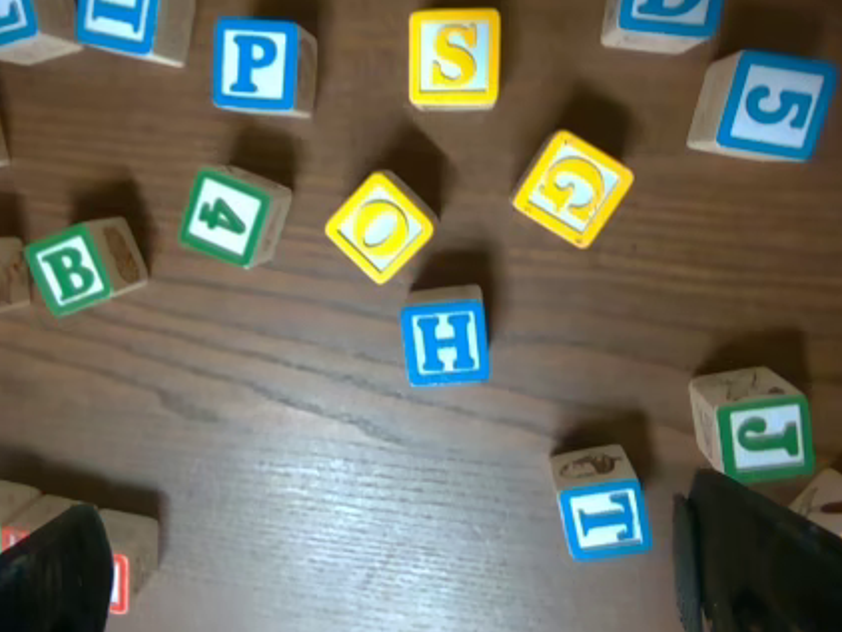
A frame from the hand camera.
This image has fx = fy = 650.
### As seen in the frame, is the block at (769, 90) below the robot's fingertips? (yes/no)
No.

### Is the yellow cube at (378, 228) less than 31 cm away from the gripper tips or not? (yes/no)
Yes.

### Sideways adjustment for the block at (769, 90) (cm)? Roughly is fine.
right 12

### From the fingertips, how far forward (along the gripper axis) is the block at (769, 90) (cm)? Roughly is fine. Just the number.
14

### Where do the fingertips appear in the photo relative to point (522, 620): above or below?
Above.

